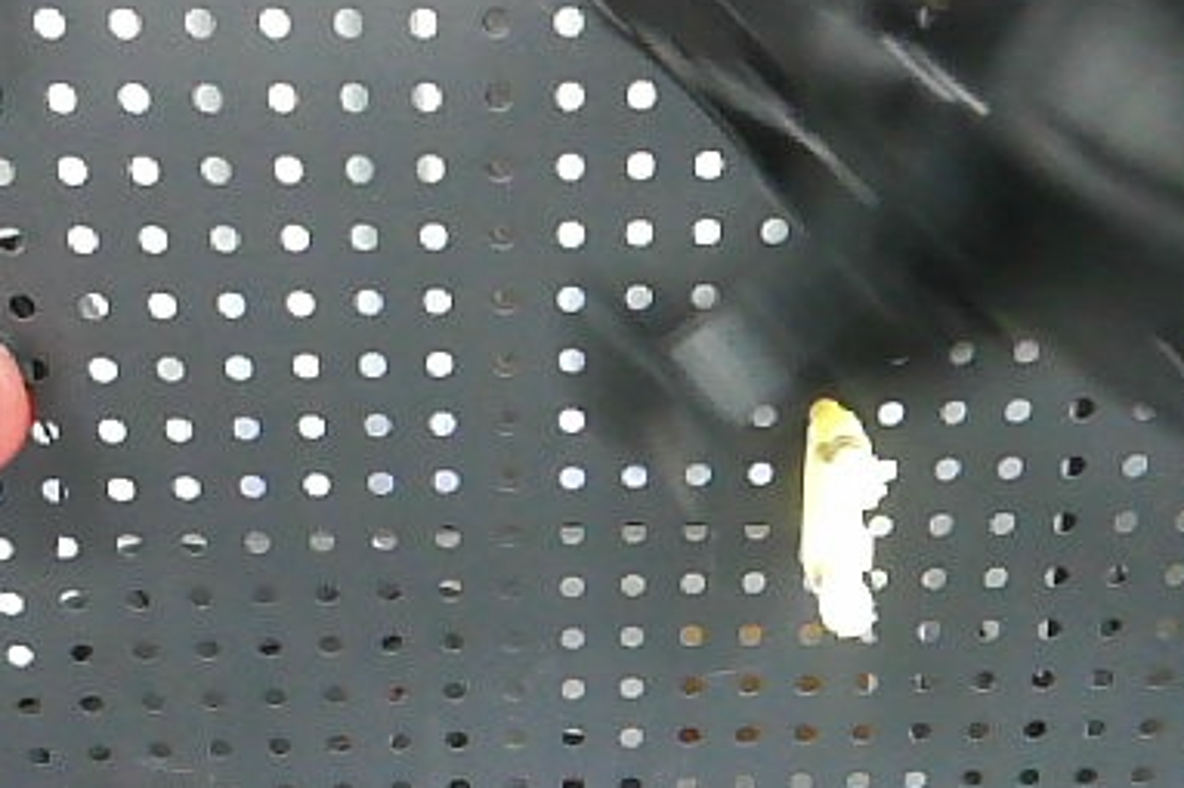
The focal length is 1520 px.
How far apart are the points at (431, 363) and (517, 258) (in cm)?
3.4
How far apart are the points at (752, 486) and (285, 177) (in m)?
0.136
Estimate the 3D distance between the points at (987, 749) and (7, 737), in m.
0.266
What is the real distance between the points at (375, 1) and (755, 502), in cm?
15.0
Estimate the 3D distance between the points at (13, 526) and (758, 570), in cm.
18.8
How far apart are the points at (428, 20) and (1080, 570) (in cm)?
21.5
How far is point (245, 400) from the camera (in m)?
0.364
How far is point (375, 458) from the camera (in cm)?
37.3
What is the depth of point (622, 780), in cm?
41.9
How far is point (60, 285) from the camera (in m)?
0.350
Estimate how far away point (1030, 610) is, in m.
0.401
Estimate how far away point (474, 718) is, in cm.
41.1
